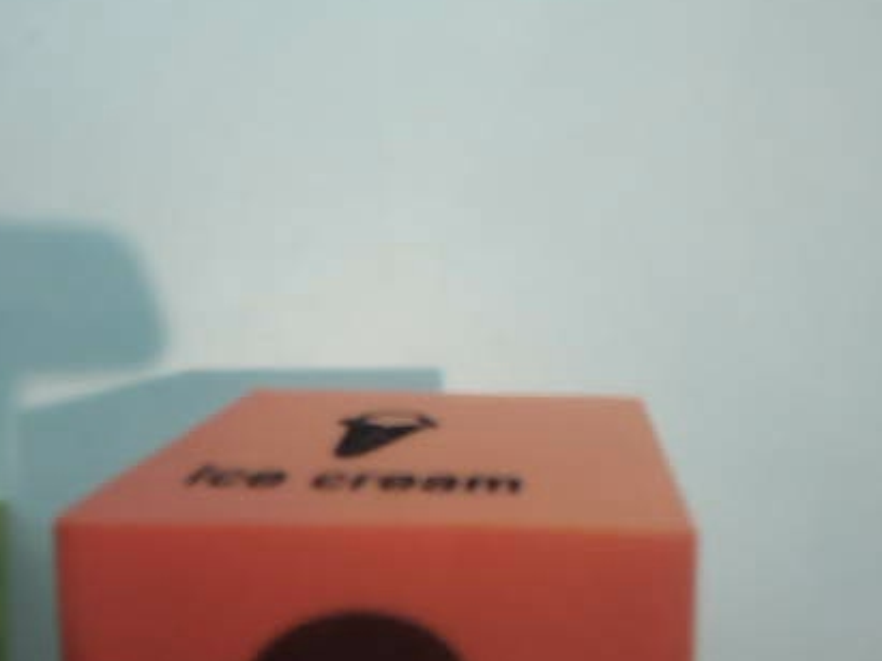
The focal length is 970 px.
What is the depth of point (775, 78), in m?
0.216
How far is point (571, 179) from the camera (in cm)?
19.6
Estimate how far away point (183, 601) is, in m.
0.075
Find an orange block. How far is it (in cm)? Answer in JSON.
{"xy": [359, 599], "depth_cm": 7.4}
